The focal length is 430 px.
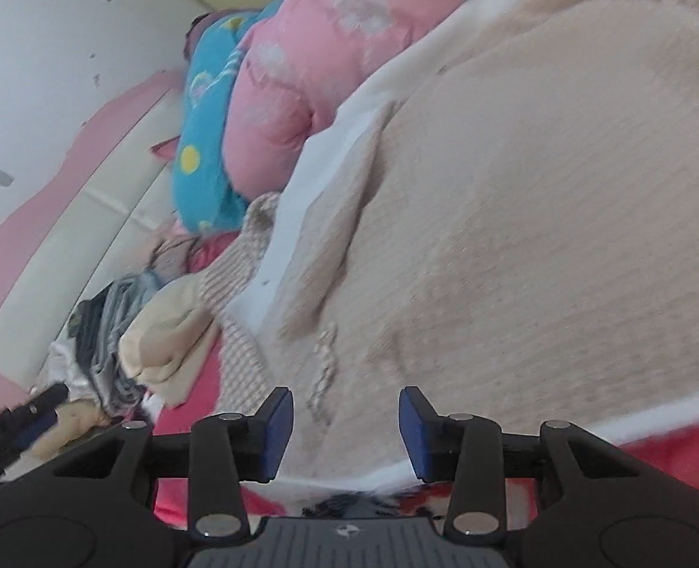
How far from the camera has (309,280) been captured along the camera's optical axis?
41.0 cm

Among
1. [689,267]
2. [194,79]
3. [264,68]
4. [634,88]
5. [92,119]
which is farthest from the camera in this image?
[92,119]

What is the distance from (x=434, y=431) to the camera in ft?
0.309

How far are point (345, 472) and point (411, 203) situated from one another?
0.783 feet

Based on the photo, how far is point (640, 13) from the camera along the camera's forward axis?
23.8cm

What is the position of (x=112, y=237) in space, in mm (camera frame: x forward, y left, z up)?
(1171, 701, 141)

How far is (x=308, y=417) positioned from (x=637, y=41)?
38.5 centimetres

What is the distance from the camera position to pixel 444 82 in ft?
1.555

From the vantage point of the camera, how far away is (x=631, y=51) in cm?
24.5

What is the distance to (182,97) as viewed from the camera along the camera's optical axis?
1.530 m

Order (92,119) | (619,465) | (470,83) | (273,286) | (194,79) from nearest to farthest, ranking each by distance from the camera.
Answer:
(619,465) < (470,83) < (273,286) < (194,79) < (92,119)

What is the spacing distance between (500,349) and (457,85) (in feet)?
1.155

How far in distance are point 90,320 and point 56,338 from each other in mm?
334

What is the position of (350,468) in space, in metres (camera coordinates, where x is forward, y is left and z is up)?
(0.262, -0.001, -0.116)

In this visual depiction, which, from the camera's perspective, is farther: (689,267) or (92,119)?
(92,119)

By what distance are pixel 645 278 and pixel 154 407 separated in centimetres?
69.1

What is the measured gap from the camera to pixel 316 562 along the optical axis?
48 millimetres

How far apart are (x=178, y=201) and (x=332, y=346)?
0.641 m

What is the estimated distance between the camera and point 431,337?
0.273 metres

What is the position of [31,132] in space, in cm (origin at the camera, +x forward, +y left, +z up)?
(114.0, 107.0, 51.6)

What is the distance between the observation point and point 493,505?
0.060 meters

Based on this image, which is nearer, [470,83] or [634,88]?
[634,88]

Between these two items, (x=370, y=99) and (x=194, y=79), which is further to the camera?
(x=194, y=79)
